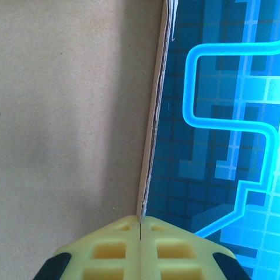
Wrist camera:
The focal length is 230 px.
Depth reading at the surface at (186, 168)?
415 mm
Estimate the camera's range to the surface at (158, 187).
443 mm
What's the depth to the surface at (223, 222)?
420 mm
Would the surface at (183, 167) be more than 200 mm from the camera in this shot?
Yes
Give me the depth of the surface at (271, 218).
393 mm
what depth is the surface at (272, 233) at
397 mm
